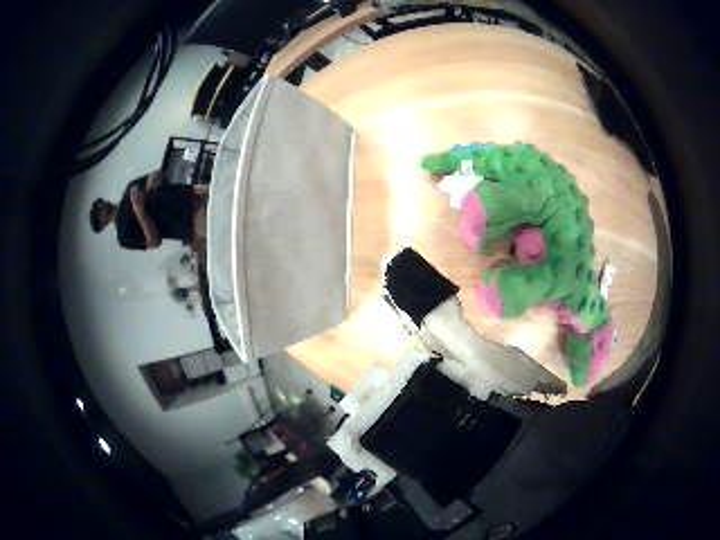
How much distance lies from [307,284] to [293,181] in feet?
0.383

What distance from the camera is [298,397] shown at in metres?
2.027

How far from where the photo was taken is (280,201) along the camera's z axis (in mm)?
156

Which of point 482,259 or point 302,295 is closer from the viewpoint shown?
point 482,259

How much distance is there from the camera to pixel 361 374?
261 mm

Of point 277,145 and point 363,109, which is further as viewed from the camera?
point 363,109

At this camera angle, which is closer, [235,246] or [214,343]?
[235,246]

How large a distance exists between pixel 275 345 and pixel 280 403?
12.355 ft

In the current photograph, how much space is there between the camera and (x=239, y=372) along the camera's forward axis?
7.601 ft

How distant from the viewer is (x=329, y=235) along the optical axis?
0.708 feet

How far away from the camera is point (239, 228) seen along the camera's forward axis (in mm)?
127

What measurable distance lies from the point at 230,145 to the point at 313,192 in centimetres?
26.0

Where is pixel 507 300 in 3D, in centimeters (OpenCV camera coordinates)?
(9.9, 2.3, 8.7)

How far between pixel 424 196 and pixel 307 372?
218.3cm

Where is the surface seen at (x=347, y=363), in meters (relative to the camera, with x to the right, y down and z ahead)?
(-0.015, 0.174, 0.277)

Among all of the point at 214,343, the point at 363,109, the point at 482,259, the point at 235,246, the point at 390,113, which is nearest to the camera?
the point at 235,246

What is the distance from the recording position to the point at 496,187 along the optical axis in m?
0.084

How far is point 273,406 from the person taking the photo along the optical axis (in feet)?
8.915

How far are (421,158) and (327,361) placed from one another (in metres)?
0.362

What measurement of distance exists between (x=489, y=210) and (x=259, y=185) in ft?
0.604

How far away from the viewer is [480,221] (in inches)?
3.82

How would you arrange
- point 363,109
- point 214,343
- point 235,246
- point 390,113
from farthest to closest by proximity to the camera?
point 214,343 → point 363,109 → point 390,113 → point 235,246

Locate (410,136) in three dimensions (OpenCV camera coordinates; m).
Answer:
(0.070, -0.165, 0.180)
